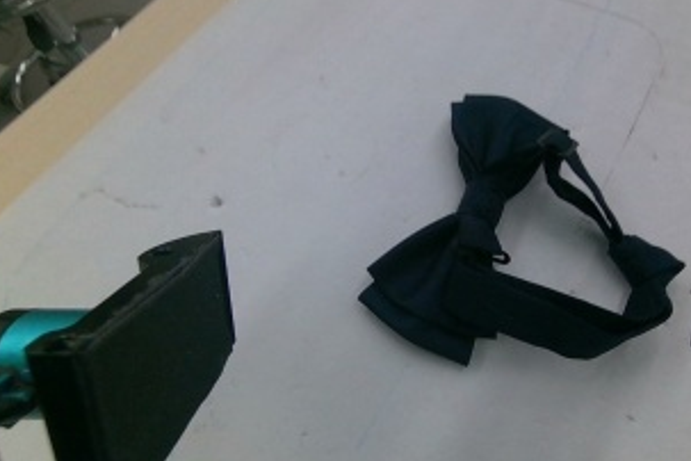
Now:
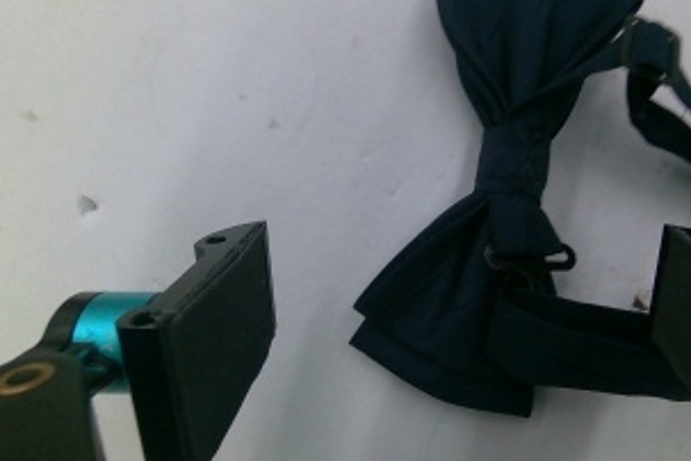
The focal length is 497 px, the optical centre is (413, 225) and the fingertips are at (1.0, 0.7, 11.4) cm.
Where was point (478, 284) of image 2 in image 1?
[447, 266]
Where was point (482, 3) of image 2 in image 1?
[475, 120]
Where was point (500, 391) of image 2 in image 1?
[452, 340]
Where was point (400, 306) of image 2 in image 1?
[395, 276]
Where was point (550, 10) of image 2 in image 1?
[515, 129]
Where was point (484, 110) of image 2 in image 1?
[467, 173]
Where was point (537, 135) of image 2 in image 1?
[494, 187]
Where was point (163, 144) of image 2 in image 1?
[273, 176]
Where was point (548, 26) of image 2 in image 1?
[512, 137]
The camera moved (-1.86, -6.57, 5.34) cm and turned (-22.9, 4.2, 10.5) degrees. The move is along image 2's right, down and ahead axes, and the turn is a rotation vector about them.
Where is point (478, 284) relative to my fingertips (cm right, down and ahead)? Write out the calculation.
Same point in image 1: (447, 266)
Lens distortion: small
Corrected for the turn = (447, 266) rotated by (22.9, -4.2, -10.5) degrees = (399, 59)
Shift in y = 59 - 284 = -225 px
Pixels from centre = 59 - 225 = -166 px
Depth = (focal length · move down - pixels from centre · move ahead) / shift = (497 · (-6.57) - (-166) · 5.34) / (-225) = (-3265.29 - (-886.44)) / (-225) = -2378.85 / (-225) = 10.6 cm
Right of the camera = (x - centre x) · depth / focal length = (478 - 413) · 10.6 / 497 = 1.4 cm
Down from the camera = (y - centre y) · depth / focal length = (284 - 225) · 10.6 / 497 = 1.3 cm
Offset = (right, down, depth) - fingertips = (1.4, 1.3, 10.6) - (1.0, 0.7, 11.4) = (0.4, 0.6, -0.8) cm
Between the fingers? yes
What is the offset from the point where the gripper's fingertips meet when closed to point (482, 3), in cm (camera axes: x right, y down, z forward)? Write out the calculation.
Same point in image 1: (475, 120)
Lens distortion: small
Corrected for the turn = (475, 120) rotated by (22.9, -4.2, -10.5) degrees = (402, -127)
Shift in y = -127 - 3 = -130 px
Pixels from centre = -127 - 225 = -352 px
Depth = (focal length · move down - pixels from centre · move ahead) / shift = (497 · (-6.57) - (-352) · 5.34) / (-130) = (-3265.29 - (-1879.68)) / (-130) = -1385.61 / (-130) = 10.7 cm
Right of the camera = (x - centre x) · depth / focal length = (482 - 413) · 10.7 / 497 = 1.5 cm
Down from the camera = (y - centre y) · depth / focal length = (3 - 225) · 10.7 / 497 = -4.8 cm
Offset = (right, down, depth) - fingertips = (1.5, -4.8, 10.7) - (1.0, 0.7, 11.4) = (0.5, -5.5, -0.7) cm
Between the fingers? no
